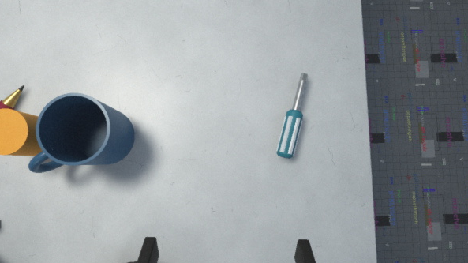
Which is more near to the fingers, the screwdriver or the mug?
Answer: Of the screwdriver and the mug, the one the claw is nearest to is the screwdriver.
How much lateral travel brings the tool tip in line with the cylinder (metres)?
Answer: The left-right offset of the cylinder with respect to the end effector is 0.229 m to the left.
Which of point column 228, row 29 and point column 255, row 107 is closer to the fingertips?
Answer: Relative to the fingertips, the closer of point column 255, row 107 and point column 228, row 29 is point column 255, row 107.
The marker within 0.88 m of the fingers' ends?
Answer: yes
What is the current distance between the fingertips and point column 234, row 225 (metres)?
Answer: Straight-line range from the fingertips to point column 234, row 225: 0.237 m.
